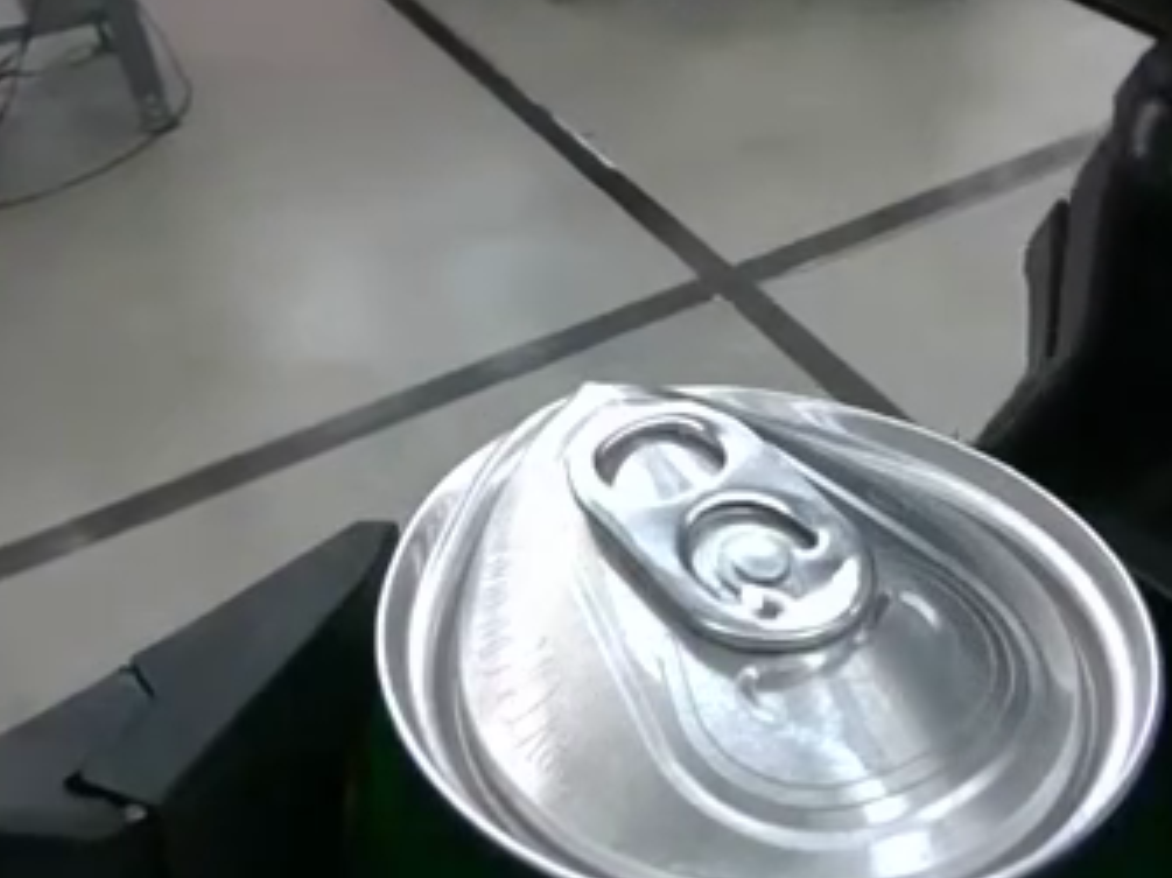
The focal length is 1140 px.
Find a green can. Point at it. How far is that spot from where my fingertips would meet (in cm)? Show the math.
Where the fingertips would meet: at (735, 578), depth ≈ 11.0 cm
Green can: at (767, 648), depth ≈ 8.0 cm
Forward = object depth - fingertip depth = 8.0 - 11.0 = -3.0 cm
Right of the fingertips ≈ 0.0 cm
Down from the fingertips ≈ 0.0 cm
Straight-line distance = √(forward² + right² + down²) = √((-3.0)² + 0.0² + 0.0²) = 3.0 cm
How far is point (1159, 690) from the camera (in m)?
0.079
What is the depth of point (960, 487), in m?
0.090
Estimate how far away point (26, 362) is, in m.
1.964
